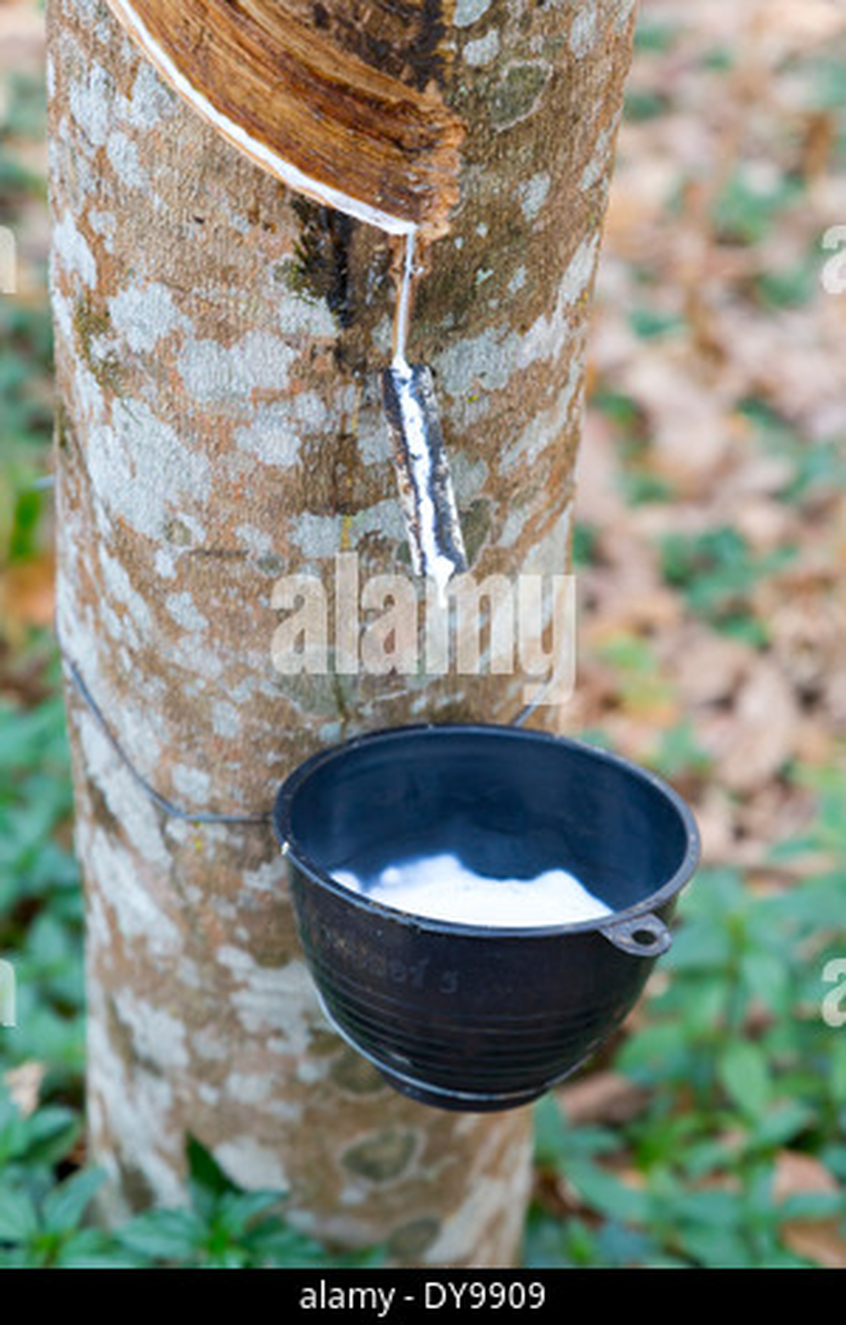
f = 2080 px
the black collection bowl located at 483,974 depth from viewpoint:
0.647 meters.
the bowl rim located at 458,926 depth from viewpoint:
0.640 meters.
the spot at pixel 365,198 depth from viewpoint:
0.640 meters.
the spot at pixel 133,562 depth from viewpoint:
0.725 meters.
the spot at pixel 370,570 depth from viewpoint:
0.708 meters.
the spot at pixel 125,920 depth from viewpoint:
0.813 meters.
